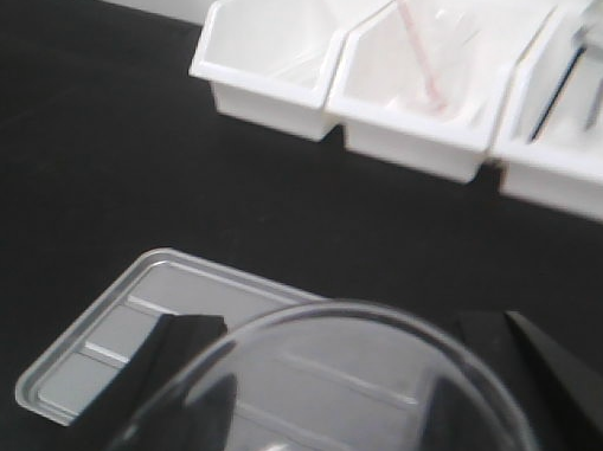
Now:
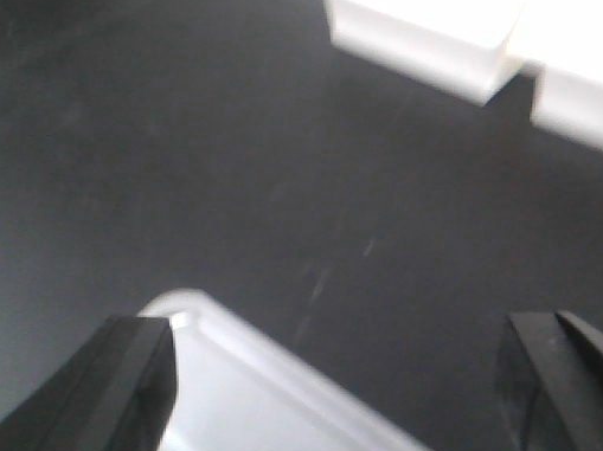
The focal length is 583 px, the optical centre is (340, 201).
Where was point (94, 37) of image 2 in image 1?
[40, 117]
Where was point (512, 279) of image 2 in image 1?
[342, 225]
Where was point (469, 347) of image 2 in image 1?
[322, 256]
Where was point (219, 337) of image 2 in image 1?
[183, 266]
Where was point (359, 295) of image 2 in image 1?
[259, 240]
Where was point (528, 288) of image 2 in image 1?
[351, 227]
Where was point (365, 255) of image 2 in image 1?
[259, 222]
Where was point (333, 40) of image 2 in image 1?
[218, 110]
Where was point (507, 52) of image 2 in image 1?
[327, 107]
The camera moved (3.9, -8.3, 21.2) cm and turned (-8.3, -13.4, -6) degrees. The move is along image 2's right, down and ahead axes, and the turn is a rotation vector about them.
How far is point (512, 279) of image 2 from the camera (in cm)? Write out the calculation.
In image 1: (342, 225)
Lens distortion: small
Without the rotation = (342, 225) rotated by (8.3, 13.4, 6) degrees = (483, 147)
Disparity in y = 147 - 279 = -132 px
Pixels from centre = 147 - 201 = -54 px
Depth = (focal length · move down - pixels from centre · move ahead) / disparity = (583 · (-8.3) - (-54) · 21.2) / (-132) = (-4838.9 - (-1144.8)) / (-132) = -3694.1 / (-132) = 28.0 cm
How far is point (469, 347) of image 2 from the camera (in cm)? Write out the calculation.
In image 1: (322, 256)
Lens distortion: small
Without the rotation = (322, 256) rotated by (8.3, 13.4, 6) degrees = (459, 176)
Disparity in y = 176 - 347 = -171 px
Pixels from centre = 176 - 201 = -25 px
Depth = (focal length · move down - pixels from centre · move ahead) / disparity = (583 · (-8.3) - (-25) · 21.2) / (-171) = (-4838.9 - (-530)) / (-171) = -4308.9 / (-171) = 25.2 cm
